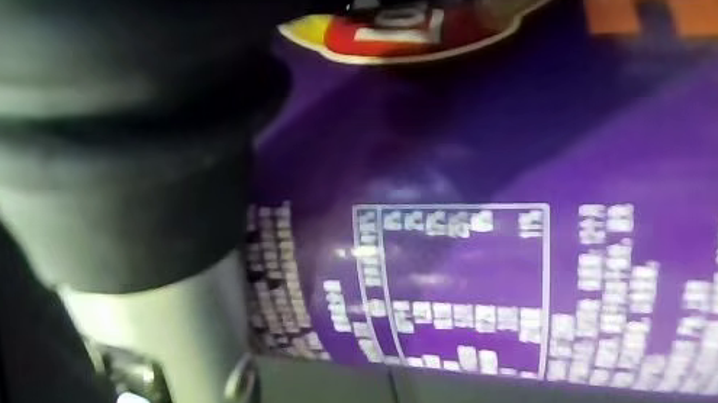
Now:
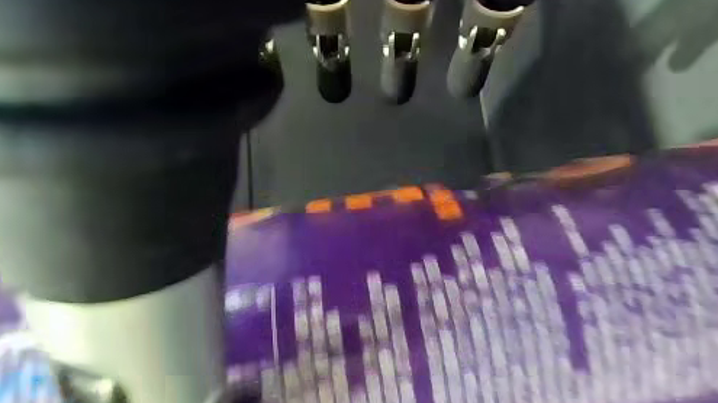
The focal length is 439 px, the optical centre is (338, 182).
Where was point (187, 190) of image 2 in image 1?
on the gripper
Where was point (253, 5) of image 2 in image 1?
on the gripper
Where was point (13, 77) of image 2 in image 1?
on the gripper
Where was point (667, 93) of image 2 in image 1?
out of view
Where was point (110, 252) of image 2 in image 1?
on the gripper
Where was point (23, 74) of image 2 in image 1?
on the gripper
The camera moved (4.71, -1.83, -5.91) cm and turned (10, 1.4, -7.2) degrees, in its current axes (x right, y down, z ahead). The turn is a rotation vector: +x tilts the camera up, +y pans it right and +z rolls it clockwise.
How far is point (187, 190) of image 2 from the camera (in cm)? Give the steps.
Match in image 1: it moves with the camera, so can't triangulate
Estimated depth ≈ 5.6 cm
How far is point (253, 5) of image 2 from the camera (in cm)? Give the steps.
Match in image 1: it moves with the camera, so can't triangulate
Estimated depth ≈ 5.0 cm
